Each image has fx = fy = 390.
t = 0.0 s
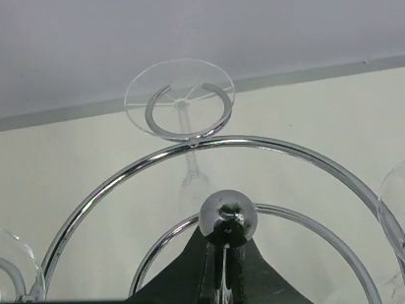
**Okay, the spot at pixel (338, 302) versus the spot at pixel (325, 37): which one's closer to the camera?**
spot at pixel (338, 302)

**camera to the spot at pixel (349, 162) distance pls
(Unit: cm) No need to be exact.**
46

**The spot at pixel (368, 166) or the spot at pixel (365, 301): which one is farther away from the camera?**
spot at pixel (368, 166)

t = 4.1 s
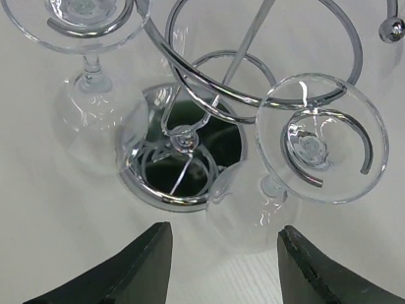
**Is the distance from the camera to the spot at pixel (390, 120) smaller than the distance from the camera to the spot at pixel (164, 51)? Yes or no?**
No

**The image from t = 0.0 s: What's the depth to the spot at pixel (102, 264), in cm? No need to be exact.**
39

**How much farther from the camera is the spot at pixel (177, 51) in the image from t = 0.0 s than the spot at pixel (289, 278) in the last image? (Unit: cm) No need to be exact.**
38

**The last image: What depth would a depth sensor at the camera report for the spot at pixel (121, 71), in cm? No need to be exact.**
45

